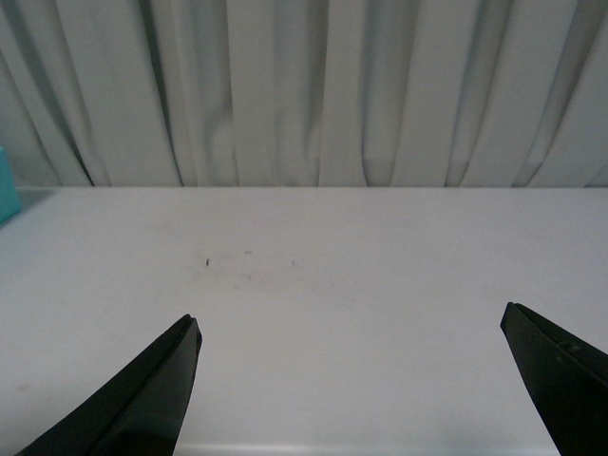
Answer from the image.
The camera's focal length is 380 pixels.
Which one is more in the foreground, pixel (347, 438) or pixel (39, 108)? Pixel (347, 438).
Distance of pixel (32, 78) from the lens? 55.2 centimeters.
Which is closest to the camera between pixel (110, 163) and pixel (125, 20)? Pixel (125, 20).
Give me the range from the camera to pixel (350, 173). 61.7 centimeters.
Camera-to-pixel (287, 96) range? 55.8 centimeters.
For the log: distance between pixel (32, 78) and pixel (347, 438)? 63.8 centimeters.
If you stretched a string from pixel (287, 96) straight to pixel (125, 20), how long would it be? 23.7 centimeters.
